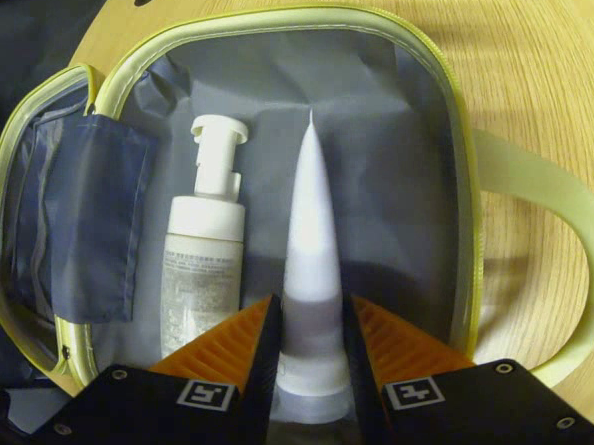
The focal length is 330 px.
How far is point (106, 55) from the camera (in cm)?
31.8
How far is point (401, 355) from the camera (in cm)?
9.1
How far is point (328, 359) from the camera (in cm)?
12.6
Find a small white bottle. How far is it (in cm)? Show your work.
Position in the image: (206, 214)
Endpoints: (167, 234), (242, 239)
Size in pixels = sqrt((242 - 167)**2 + (239 - 234)**2) = 75 px
Real size ~ 4.2 cm
Depth = focal length * real size / size in pixels = 330 * 4.2 / 75 = 18.5 cm
